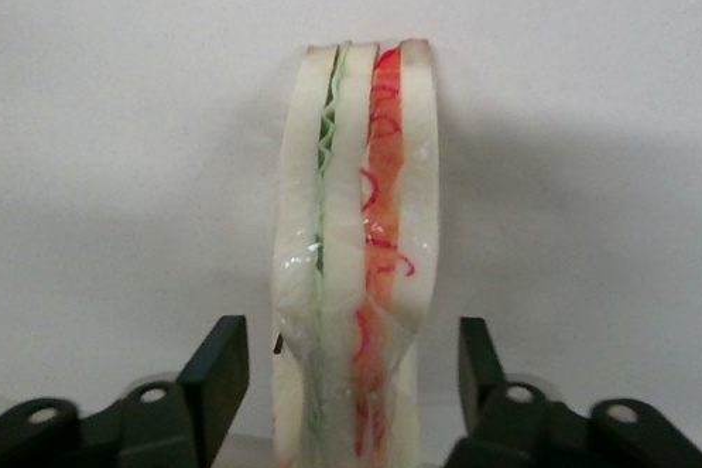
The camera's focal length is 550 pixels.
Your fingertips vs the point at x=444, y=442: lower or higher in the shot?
The fingertips are higher in the shot.
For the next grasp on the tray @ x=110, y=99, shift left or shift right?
Should be left.
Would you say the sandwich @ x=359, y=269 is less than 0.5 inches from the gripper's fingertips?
No.
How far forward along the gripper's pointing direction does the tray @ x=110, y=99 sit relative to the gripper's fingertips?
Something like 6.1 centimeters.
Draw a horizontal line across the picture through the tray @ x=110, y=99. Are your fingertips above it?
No.
